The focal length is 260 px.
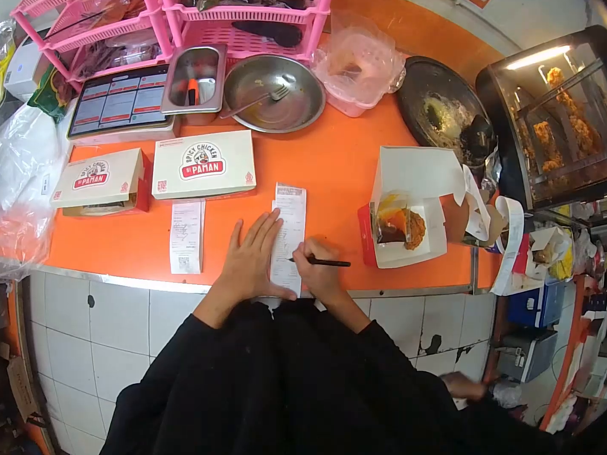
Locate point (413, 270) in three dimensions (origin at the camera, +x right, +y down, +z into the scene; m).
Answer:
(0.245, 0.091, 0.535)

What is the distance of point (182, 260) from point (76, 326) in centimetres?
134.6

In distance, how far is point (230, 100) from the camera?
1.575ft

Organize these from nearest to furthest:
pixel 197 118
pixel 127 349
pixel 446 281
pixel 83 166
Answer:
pixel 83 166 → pixel 197 118 → pixel 446 281 → pixel 127 349

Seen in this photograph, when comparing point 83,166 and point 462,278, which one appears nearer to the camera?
point 83,166

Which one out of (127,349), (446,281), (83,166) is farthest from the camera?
(127,349)

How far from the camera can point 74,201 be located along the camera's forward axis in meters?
0.307

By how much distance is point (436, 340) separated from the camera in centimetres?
146.7

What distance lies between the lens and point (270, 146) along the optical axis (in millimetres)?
503

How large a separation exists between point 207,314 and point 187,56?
19.44 inches

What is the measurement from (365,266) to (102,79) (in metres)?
0.714

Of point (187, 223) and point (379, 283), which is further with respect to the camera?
point (379, 283)

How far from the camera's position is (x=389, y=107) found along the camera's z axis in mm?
566

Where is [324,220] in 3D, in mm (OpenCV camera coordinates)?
(40, -13, 505)

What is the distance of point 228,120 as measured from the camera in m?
0.494

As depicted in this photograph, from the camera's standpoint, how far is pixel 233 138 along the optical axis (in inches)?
16.49

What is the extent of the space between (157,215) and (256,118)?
28.6 cm

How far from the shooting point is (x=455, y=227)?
55.8 centimetres

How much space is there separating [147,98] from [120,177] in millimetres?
190

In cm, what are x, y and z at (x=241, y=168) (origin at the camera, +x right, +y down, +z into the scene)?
(-9.9, -9.7, 41.2)

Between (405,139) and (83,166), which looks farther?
(405,139)

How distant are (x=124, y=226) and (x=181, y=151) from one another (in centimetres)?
18.5

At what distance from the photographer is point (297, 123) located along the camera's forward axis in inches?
19.73
